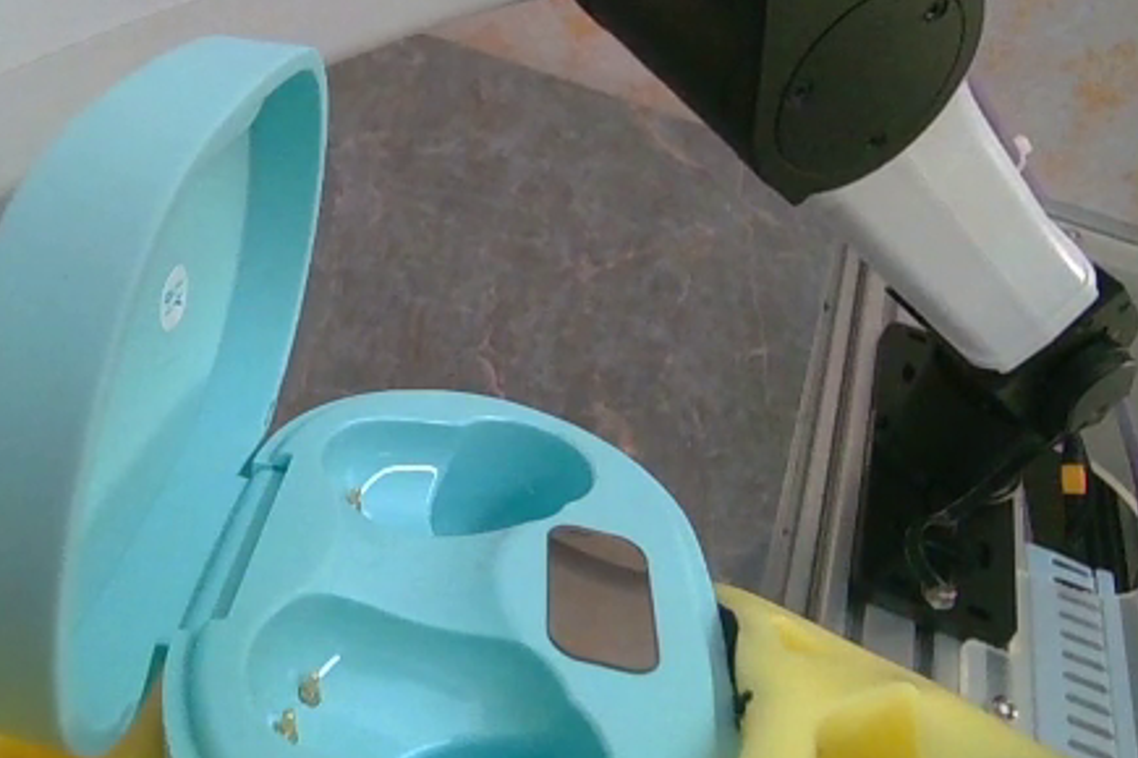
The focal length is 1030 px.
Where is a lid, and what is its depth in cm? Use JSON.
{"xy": [45, 592], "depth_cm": 5.2}
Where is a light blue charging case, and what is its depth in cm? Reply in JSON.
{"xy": [388, 741], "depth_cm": 7.1}
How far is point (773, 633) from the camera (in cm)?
7.9
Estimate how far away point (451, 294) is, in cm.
57.0
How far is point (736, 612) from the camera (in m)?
0.082
